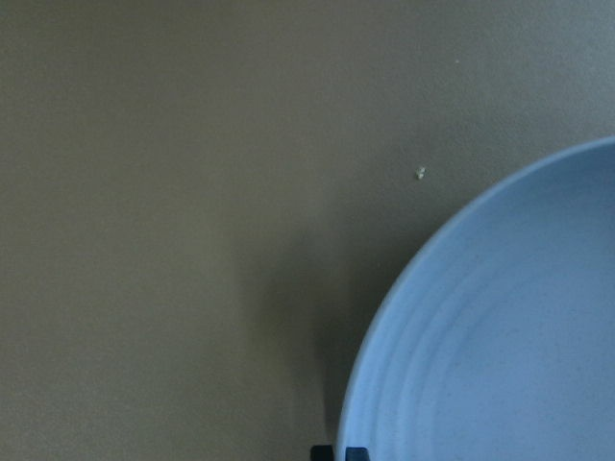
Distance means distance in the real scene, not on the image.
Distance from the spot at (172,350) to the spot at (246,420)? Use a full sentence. Measured point to point, the spot at (246,420) and the spot at (172,350) are 0.037 m apart.
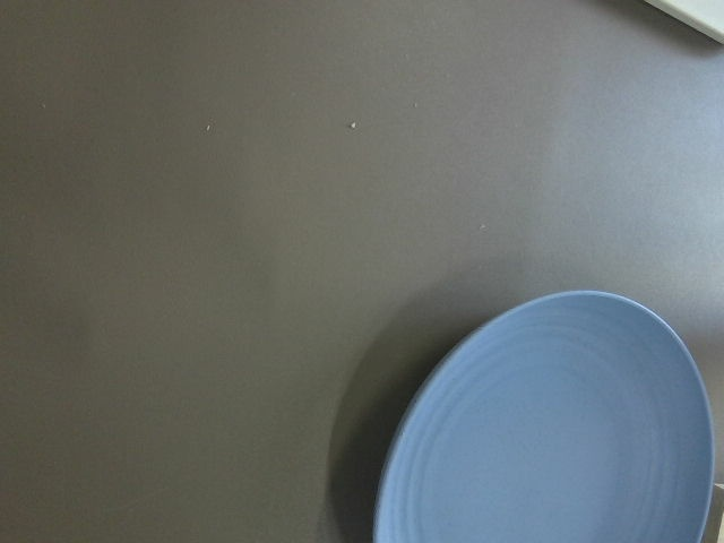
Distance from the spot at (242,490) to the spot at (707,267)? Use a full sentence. Measured point to point, the spot at (707,267) and the spot at (242,490) are 0.320 m apart.
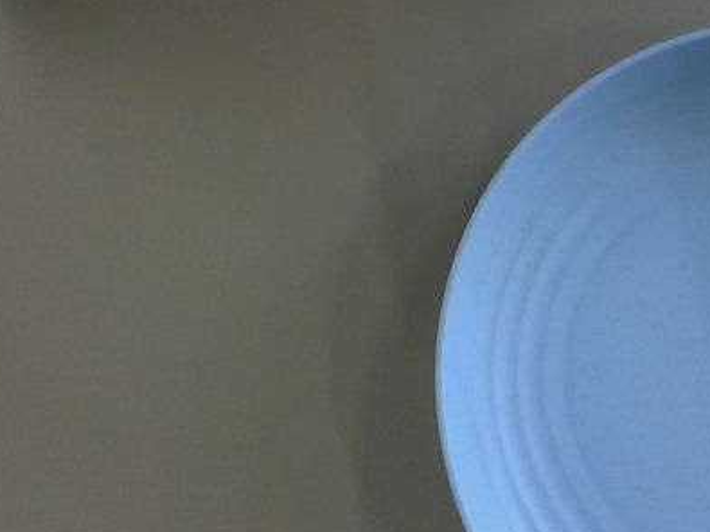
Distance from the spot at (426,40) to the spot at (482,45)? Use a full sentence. Measured point to point, the spot at (482,45) and the spot at (426,40) are 0.019 m apart.
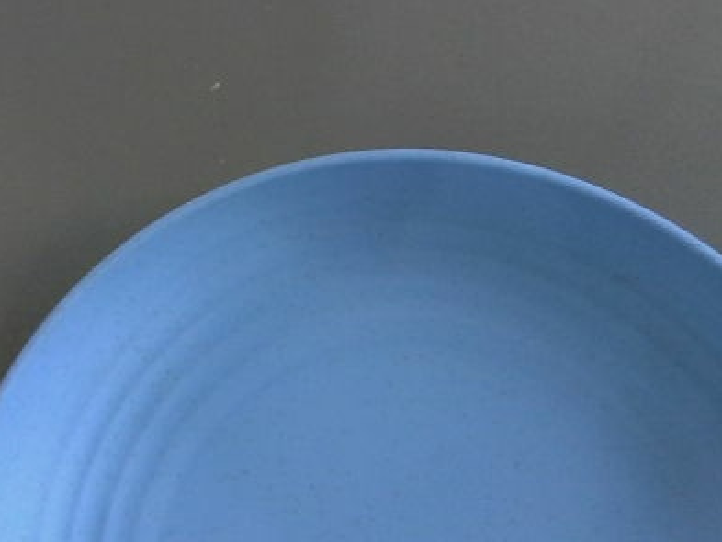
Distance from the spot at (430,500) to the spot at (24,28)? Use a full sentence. Measured point to point, the spot at (24,28) and the spot at (430,500) are 0.178 m apart.
